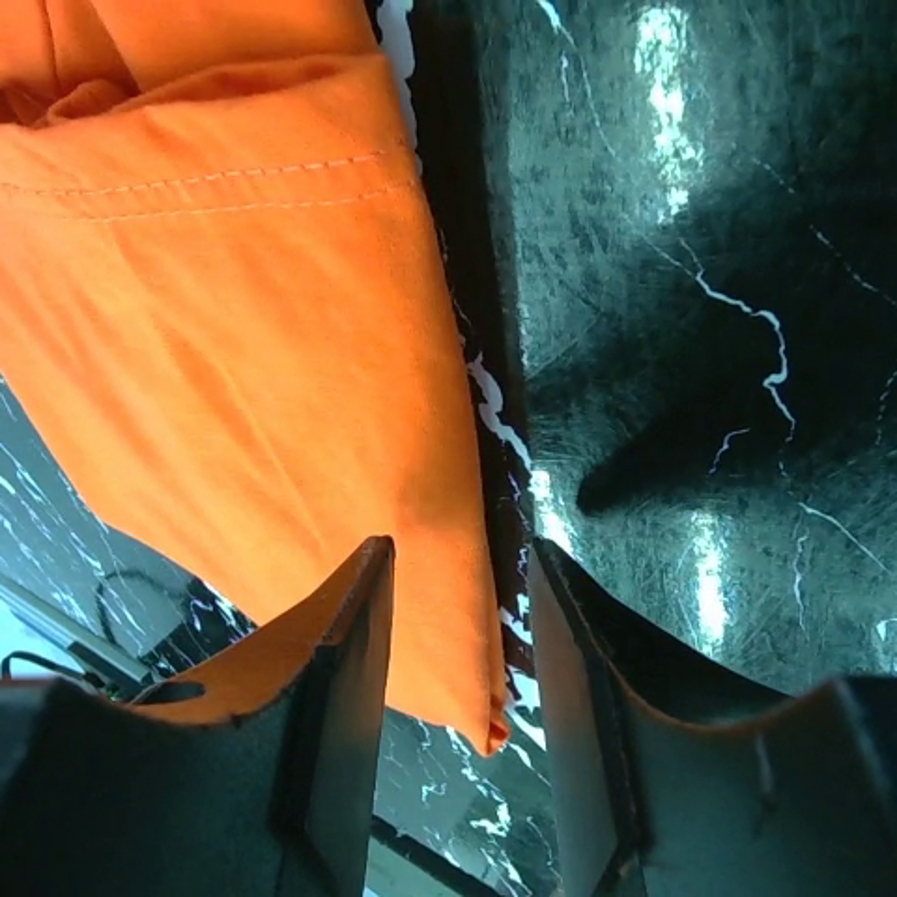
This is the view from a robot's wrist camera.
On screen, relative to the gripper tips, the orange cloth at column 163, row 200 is higher.
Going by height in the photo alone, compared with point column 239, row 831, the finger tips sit higher.
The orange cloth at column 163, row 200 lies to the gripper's left.
